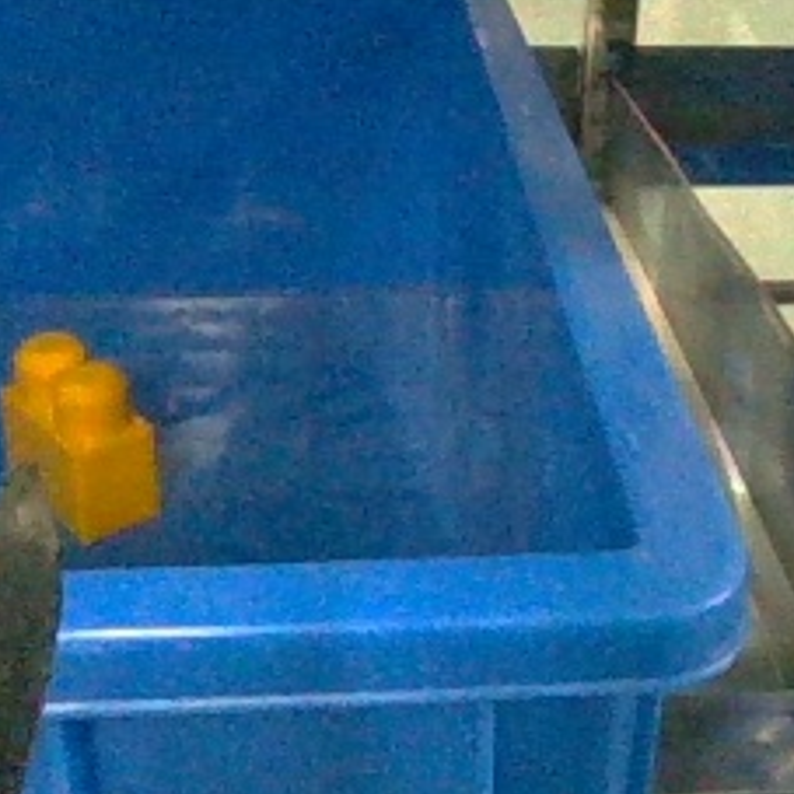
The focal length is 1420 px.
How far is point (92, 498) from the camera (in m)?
0.50
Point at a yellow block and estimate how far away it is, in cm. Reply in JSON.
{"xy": [78, 435], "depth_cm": 49.5}
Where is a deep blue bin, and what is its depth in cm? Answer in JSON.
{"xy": [407, 613], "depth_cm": 20.7}
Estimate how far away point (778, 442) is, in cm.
60.3
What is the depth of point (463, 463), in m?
0.53
